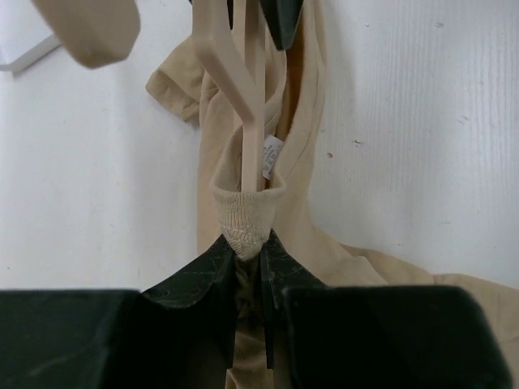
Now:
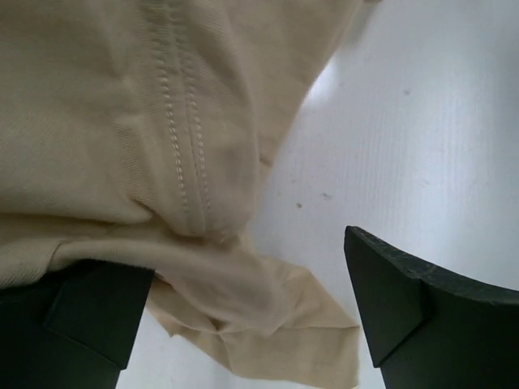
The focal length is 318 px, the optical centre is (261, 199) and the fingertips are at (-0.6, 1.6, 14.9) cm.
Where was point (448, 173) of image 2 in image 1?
[489, 106]
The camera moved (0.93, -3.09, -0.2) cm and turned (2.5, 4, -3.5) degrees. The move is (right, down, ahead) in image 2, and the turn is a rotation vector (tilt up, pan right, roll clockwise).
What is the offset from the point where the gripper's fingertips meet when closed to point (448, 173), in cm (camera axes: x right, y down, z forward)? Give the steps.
Same point in image 1: (489, 106)
Lens distortion: small
With the camera's turn undone = (489, 106) rotated by (-2.5, -4, 3.5) degrees = (459, 137)
Disparity in y = 137 - 173 = -36 px
Pixels from centre = 137 - 199 = -62 px
Depth = (focal length * move down - pixels from centre * move ahead) / disparity = (318 * (-3.09) - (-62) * (-0.2)) / (-36) = (-982.62 - 12.4) / (-36) = -995.02 / (-36) = 27.6 cm
Right of the camera = (x - centre x) * depth / focal length = (448 - 261) * 27.6 / 318 = 16.2 cm
Down from the camera = (y - centre y) * depth / focal length = (173 - 199) * 27.6 / 318 = -2.3 cm
Offset = (right, down, depth) - fingertips = (16.2, -2.3, 27.6) - (-0.6, 1.6, 14.9) = (16.8, -3.9, 12.7) cm
Between the fingers? no
